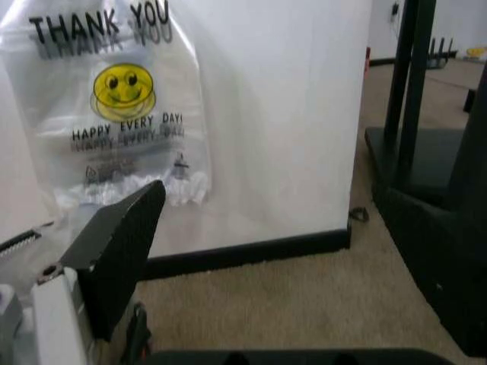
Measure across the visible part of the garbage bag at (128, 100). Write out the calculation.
Physical size ≈ 31.4 cm
Endpoints: (16, 105), (201, 98)
Size in pixels = √((201 − 16)² + (105 − 98)²) = 185 px
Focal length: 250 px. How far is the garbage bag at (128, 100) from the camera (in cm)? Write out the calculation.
Distance from the camera = focal length × physical size / size in pixels = 250 × 31.4 / 185 = 42.4 cm
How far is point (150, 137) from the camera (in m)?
0.490
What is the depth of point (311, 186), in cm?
60.9
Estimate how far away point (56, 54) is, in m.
0.418
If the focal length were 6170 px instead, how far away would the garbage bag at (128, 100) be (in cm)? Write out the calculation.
Distance from the camera = focal length × physical size / size in pixels = 6170 × 31.4 / 185 = 1047.2 cm
